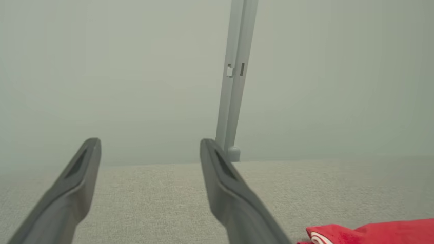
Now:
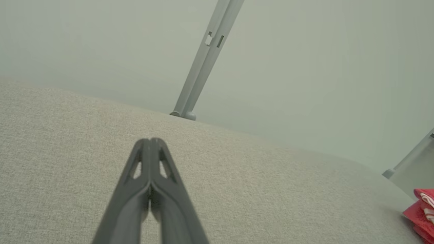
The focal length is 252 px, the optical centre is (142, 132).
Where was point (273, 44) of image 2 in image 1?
[299, 56]
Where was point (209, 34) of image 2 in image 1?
[228, 66]
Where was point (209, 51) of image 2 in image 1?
[233, 82]
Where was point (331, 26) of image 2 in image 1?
[357, 19]
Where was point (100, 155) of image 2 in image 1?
[153, 243]
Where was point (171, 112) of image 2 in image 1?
hidden
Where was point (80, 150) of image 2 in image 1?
[131, 242]
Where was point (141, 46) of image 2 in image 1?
[164, 98]
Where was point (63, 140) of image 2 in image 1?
[110, 234]
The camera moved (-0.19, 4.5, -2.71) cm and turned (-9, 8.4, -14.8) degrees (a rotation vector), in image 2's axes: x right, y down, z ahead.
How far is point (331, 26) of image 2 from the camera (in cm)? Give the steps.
Match in image 1: (357, 19)
Lens distortion: too large to triangulate
Depth ≈ 71.1 cm
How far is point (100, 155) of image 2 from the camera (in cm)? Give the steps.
Match in image 1: (153, 243)
Lens distortion: small
Without the rotation = (153, 243) rotated by (9, -8.4, 14.8) degrees = (94, 194)
Parallax in y = 194 − 155 = 39 px
Pixels from centre = 194 − 132 = 62 px
Depth = (focal length × move down − pixels from centre × move ahead) / parallax = (252 × 4.5 − 62 × (-2.71)) / 39 = (1134 − (-168.02)) / 39 = 1302.02 / 39 = 33.4 cm
